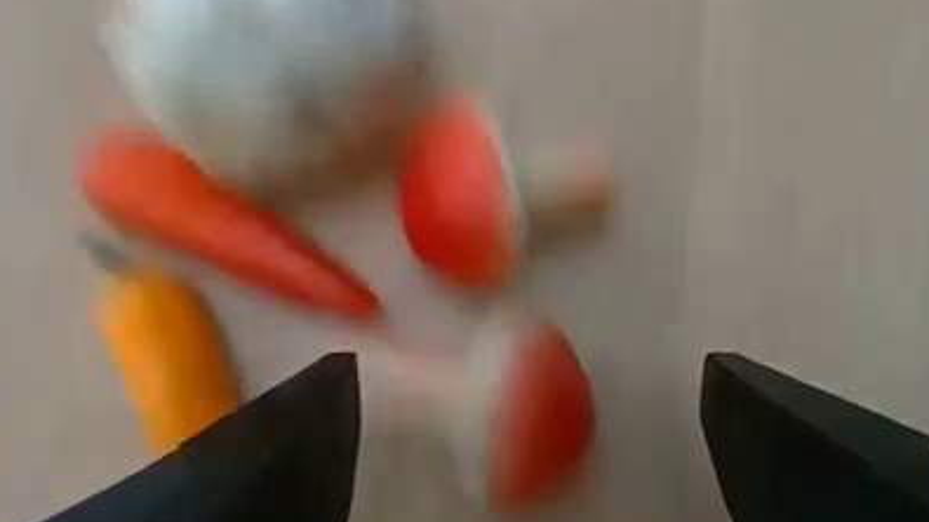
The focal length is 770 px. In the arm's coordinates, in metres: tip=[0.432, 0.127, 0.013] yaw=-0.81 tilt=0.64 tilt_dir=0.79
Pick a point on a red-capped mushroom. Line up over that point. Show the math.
Red-capped mushroom: at (523, 412)
Where the gripper would land: (538, 403)
Gap right in the image: about -0.003 m
Gap up in the image: about -0.001 m
Image right, in the arm's axes = (cos(yaw), sin(yaw)) = (cos(-0.81), sin(-0.81)) = (0.689, -0.724)
Image up, in the arm's axes = (-sin(yaw), cos(yaw)) = (0.724, 0.689)
Move = gap right * image right + gap up * image up = -0.003 * (0.689, -0.724) + (-0.001) * (0.724, 0.689) = (-0.003, 0.001) m
Target = tip + move = (0.432, 0.127) + (-0.003, 0.001) = (0.429, 0.128) m
Distance to move = sqrt((-0.003)^2 + 0.001^2) = 0.003 m
Lined up before moving (within 0.02 m)? 0.003 < 0.02, so yes
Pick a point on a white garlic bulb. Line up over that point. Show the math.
White garlic bulb: at (264, 19)
Where the gripper would land: (538, 403)
Gap right in the image: about -0.037 m
Gap up in the image: about 0.047 m
Image right, in the arm's axes = (cos(yaw), sin(yaw)) = (cos(-0.81), sin(-0.81)) = (0.689, -0.724)
Image up, in the arm's axes = (-sin(yaw), cos(yaw)) = (0.724, 0.689)
Move = gap right * image right + gap up * image up = -0.037 * (0.689, -0.724) + 0.047 * (0.724, 0.689) = (0.009, 0.059) m
Target = tip + move = (0.432, 0.127) + (0.009, 0.059) = (0.441, 0.186) m
Distance to move = sqrt(0.009^2 + 0.059^2) = 0.060 m
Lined up before moving (within 0.02 m)? 0.060 >= 0.02, so no
